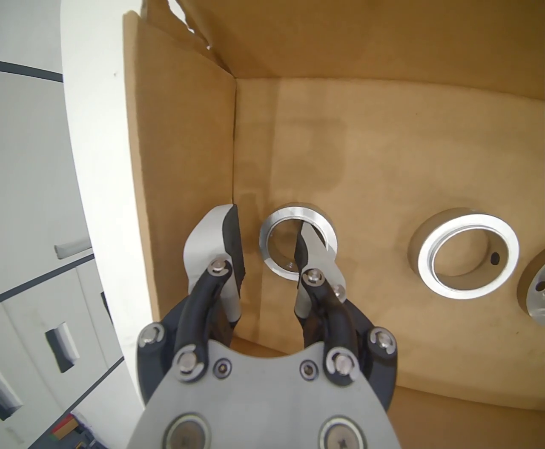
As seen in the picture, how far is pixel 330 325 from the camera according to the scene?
0.068 meters

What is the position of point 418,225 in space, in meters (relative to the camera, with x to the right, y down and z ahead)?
(0.088, -0.001, 0.114)

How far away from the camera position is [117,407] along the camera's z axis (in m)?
1.961

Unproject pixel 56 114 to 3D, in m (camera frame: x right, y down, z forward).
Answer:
(-0.383, -0.208, 0.338)

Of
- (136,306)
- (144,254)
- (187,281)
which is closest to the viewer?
(144,254)

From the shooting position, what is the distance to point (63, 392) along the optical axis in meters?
0.415

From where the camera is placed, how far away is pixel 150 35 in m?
0.067

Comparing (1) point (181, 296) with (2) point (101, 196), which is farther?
(2) point (101, 196)

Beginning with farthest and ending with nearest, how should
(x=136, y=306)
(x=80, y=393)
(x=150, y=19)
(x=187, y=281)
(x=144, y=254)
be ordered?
1. (x=80, y=393)
2. (x=136, y=306)
3. (x=187, y=281)
4. (x=144, y=254)
5. (x=150, y=19)

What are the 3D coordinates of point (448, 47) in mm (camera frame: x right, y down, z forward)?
(73, -72, 71)

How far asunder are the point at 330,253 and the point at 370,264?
0.096 feet

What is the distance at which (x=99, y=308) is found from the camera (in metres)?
0.495

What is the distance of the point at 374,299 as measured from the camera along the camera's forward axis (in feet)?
0.440

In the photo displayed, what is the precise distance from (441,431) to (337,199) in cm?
17.6

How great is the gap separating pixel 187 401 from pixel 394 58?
147 mm

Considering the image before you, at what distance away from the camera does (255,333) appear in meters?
0.172

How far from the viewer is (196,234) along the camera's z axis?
96 millimetres

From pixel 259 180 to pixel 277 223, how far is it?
32mm

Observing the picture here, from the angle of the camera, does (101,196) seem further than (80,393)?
No

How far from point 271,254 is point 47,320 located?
53.5cm

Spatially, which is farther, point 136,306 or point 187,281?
point 136,306

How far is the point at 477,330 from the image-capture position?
0.119m

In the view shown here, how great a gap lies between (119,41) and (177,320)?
196 mm
